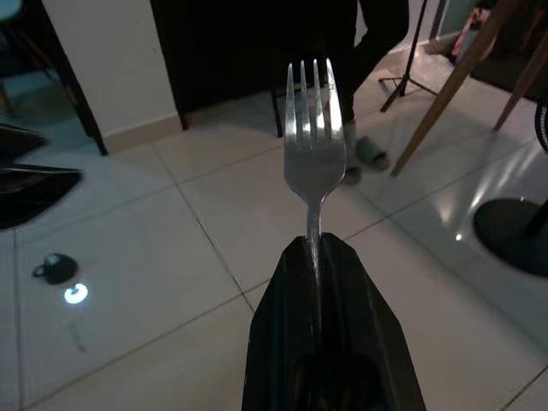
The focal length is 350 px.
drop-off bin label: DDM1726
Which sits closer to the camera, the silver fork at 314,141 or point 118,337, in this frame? the silver fork at 314,141
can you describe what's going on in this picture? a dark gripper is holding a metal fork upright above a shiny tiled floor. in the background there's someone in dark clothes, some angled wooden legs and a black tripod-like stand. a small dark object is lying on the floor off to the left.
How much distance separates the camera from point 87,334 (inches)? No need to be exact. 34 inches
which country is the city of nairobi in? nairobi is in kenya.
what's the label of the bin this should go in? DDM1726
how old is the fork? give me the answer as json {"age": null, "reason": "can't tell the fork's age from a photo"}
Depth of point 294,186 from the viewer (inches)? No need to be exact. 5 inches
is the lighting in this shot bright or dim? pretty dim
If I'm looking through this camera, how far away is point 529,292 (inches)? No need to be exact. 35 inches
